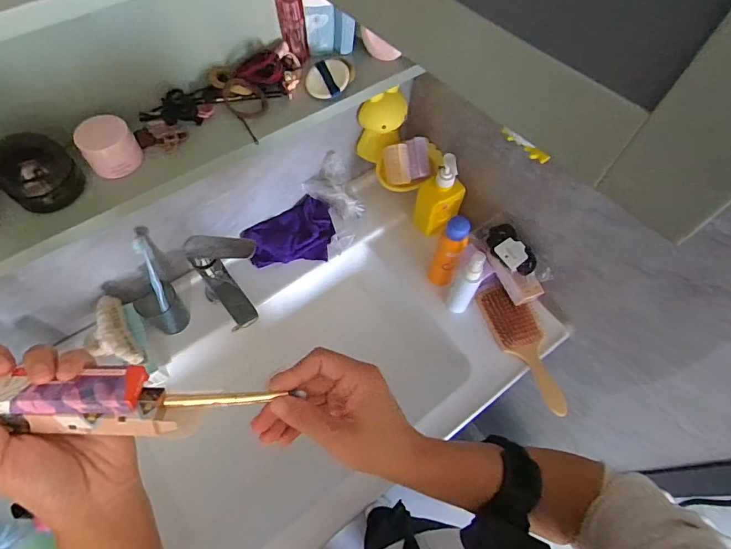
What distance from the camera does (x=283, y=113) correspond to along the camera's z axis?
50.3 centimetres

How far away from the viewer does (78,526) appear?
0.267m

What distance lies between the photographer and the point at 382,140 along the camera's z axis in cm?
74.7

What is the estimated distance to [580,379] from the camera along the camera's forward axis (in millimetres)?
821

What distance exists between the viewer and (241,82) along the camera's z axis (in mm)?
482

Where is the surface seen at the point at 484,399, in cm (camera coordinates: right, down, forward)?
(20.0, 21.0, 72.3)

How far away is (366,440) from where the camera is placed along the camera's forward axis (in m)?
0.299

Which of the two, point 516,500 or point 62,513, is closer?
point 62,513

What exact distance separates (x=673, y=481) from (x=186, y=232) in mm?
882

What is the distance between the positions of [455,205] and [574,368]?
38.8 centimetres

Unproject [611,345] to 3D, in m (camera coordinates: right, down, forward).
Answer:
(0.404, 0.117, 0.703)

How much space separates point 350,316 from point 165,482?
16.54 inches

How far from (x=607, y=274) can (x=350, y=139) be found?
0.475 metres

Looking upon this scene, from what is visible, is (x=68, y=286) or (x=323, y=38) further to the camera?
(x=68, y=286)

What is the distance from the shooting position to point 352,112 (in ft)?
2.384

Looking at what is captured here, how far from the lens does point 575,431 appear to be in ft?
3.013

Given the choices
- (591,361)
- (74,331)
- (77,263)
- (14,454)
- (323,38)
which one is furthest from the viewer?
(591,361)

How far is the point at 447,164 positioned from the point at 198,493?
2.168 feet

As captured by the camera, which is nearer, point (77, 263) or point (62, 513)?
point (62, 513)

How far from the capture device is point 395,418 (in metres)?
0.317

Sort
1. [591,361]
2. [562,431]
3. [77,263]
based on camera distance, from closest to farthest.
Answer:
[77,263]
[591,361]
[562,431]

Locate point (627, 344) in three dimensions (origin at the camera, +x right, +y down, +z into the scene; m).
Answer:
(0.410, 0.109, 0.669)

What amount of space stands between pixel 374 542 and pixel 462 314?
2.422 ft
